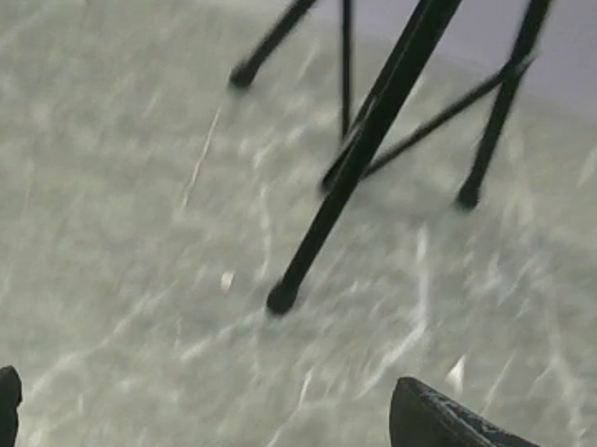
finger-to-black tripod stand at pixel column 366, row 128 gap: 25 cm
